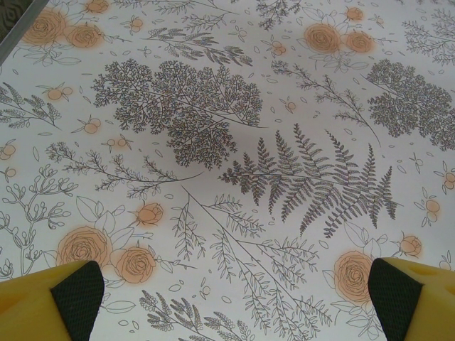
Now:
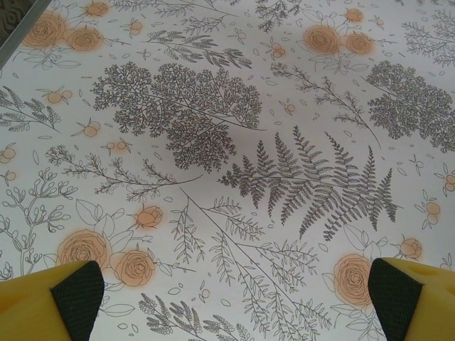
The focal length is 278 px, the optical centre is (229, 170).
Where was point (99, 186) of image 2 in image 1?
[100, 183]
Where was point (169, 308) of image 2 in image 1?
[170, 305]
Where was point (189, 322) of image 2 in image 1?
[190, 319]
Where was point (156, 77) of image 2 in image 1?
[156, 74]
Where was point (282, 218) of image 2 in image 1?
[283, 215]
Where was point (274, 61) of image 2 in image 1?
[275, 59]
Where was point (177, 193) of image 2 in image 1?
[178, 190]
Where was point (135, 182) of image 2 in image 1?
[136, 179]
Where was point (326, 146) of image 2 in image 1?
[327, 144]
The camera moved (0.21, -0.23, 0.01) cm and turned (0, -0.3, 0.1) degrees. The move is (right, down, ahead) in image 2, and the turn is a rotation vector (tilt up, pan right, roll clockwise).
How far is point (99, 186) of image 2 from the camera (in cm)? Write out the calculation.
Match in image 1: (100, 183)
Lens distortion: small
Without the rotation = (100, 183) rotated by (0, 0.3, -0.1) degrees = (102, 183)
Shift in x = 102 - 99 = 3 px, too small to triangulate
Depth ≈ 22.7 cm
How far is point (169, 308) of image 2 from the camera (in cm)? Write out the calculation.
Match in image 1: (170, 305)
Lens distortion: small
Without the rotation = (170, 305) rotated by (0, 0.3, -0.1) degrees = (172, 305)
Shift in x = 172 - 169 = 3 px, too small to triangulate
Depth ≈ 20.5 cm
